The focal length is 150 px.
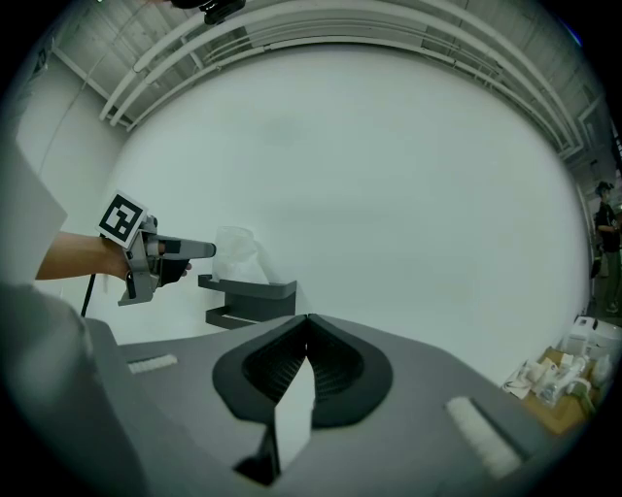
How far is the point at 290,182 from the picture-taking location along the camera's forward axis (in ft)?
1.128

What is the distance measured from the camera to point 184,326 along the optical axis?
0.338 m

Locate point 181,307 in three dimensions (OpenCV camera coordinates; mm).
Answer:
(-394, 190, 344)

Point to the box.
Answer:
(562, 388)

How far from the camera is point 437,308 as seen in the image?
268 millimetres

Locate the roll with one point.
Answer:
(235, 255)

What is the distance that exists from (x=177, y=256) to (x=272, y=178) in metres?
0.277

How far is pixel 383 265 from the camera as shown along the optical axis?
0.992 feet

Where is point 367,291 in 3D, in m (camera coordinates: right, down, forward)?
(0.127, 0.102, 0.302)

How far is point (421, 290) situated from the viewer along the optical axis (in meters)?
0.282

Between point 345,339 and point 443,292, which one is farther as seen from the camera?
point 443,292

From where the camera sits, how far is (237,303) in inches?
13.17

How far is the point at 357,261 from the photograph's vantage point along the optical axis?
0.310 m

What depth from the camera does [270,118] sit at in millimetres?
390

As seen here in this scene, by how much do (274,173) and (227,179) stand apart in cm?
14.3

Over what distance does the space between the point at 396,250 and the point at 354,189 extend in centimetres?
17.0

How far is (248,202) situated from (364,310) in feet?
1.246

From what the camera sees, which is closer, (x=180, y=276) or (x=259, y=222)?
(x=180, y=276)

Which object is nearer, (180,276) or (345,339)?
(345,339)

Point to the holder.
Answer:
(249, 296)
